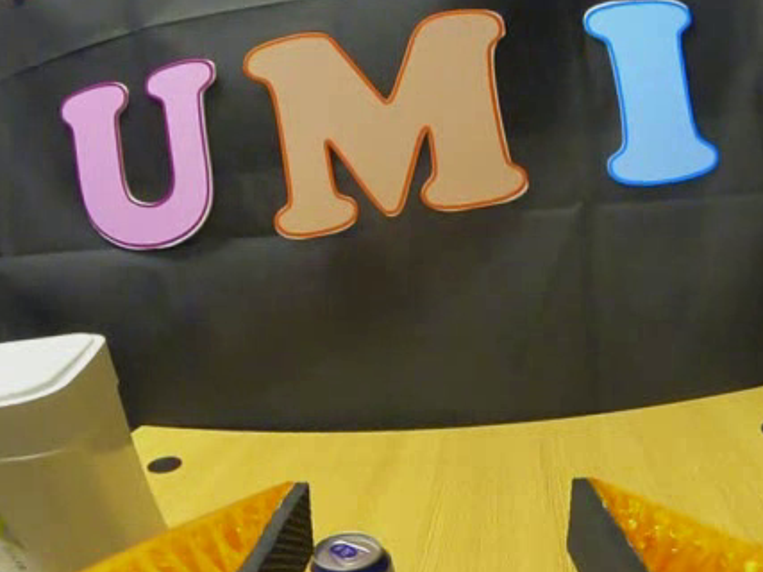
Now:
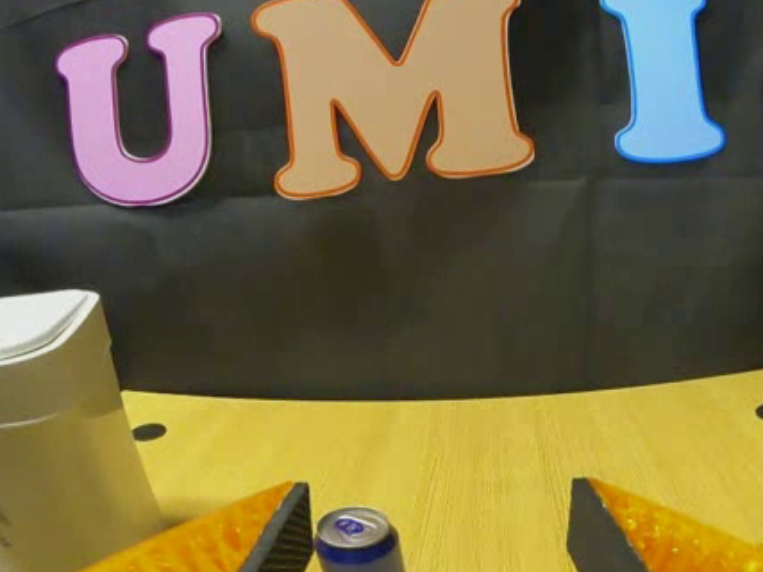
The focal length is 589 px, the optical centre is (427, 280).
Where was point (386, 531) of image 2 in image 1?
[379, 554]
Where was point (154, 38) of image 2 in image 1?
[152, 85]
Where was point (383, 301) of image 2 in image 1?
[387, 334]
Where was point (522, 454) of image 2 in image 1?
[525, 477]
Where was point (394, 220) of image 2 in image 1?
[393, 255]
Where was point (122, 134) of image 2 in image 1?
[127, 180]
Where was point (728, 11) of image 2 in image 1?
[714, 25]
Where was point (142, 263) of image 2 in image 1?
[152, 305]
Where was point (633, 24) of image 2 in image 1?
[618, 47]
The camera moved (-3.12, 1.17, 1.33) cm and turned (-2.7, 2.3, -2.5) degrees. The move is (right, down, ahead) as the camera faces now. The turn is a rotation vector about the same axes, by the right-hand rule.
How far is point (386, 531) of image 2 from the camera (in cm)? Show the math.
Same point in image 1: (379, 554)
Lens distortion: too large to triangulate
Estimated depth: about 37.2 cm
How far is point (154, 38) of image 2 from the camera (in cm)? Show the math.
Same point in image 1: (152, 85)
Lens distortion: too large to triangulate
Estimated depth: about 74.1 cm
